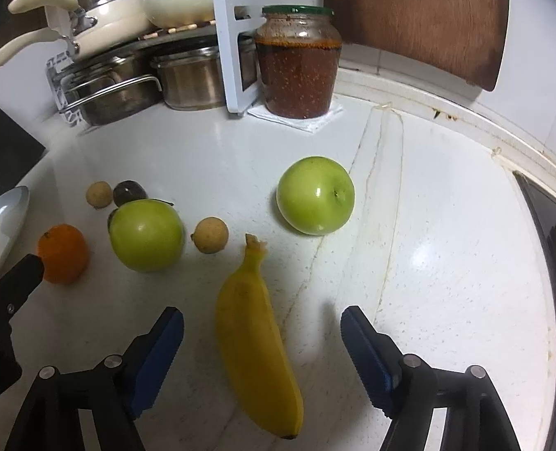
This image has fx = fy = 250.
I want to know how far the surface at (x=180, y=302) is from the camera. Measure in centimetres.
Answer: 14.3 centimetres
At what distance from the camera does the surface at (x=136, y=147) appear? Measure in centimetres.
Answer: 27.3 centimetres
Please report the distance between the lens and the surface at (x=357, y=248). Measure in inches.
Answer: 6.7 inches
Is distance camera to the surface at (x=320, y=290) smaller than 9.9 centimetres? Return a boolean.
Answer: false
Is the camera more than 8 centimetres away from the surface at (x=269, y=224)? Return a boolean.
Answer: true
